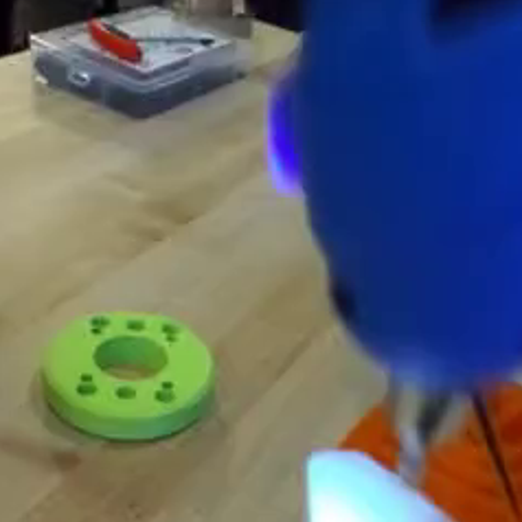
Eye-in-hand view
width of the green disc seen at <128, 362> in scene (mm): 85
